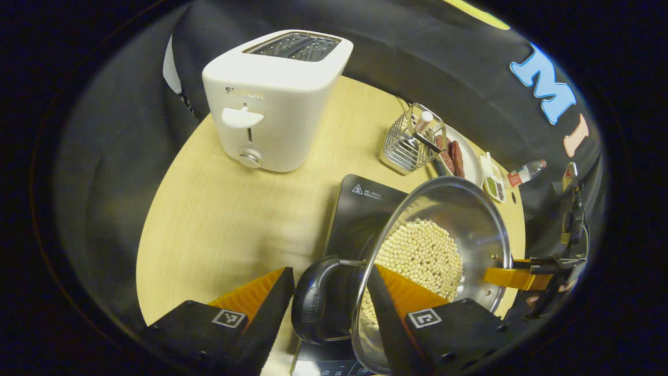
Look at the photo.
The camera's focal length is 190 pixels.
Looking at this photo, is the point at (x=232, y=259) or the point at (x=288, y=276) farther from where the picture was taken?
Looks like the point at (x=232, y=259).
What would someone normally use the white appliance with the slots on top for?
It is normally used for toasting slices of bread.
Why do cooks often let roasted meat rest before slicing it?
Resting helps the meat keep more of its juices when it is cut.
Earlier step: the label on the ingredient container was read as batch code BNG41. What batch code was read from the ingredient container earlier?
BNG41
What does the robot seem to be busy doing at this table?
It seems to be handling a metal pan on a cooktop as part of a cooking task.
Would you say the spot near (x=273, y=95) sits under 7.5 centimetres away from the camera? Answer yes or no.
no
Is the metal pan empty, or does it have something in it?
It has small pale, round pieces in it
